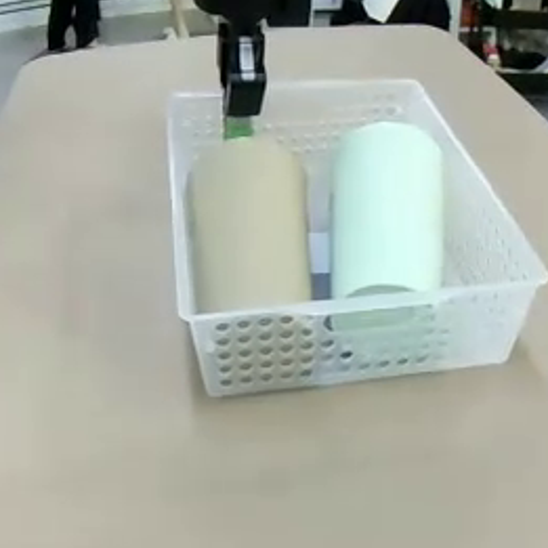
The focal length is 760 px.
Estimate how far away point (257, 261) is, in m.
0.446
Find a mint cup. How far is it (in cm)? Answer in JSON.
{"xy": [389, 208], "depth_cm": 46.2}
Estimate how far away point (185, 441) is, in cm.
43.1
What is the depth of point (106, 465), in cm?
41.8
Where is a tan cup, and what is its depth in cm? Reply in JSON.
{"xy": [250, 217], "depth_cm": 45.9}
